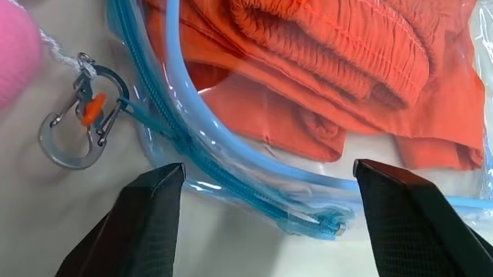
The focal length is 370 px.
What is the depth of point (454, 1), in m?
0.158
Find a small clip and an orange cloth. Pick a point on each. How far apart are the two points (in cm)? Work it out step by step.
Small clip: at (89, 105), depth ≈ 9.9 cm
Orange cloth: at (333, 23), depth ≈ 10.9 cm
Offset in the image plane ≈ 7.3 cm
Depth offset = 10.9 - 9.9 = 1.0 cm
Straight-line distance = √(offset in the image plane² + depth offset²) = √(7.3² + 1.0²) = 7.4 cm
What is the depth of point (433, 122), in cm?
15.1
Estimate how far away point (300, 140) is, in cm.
12.7
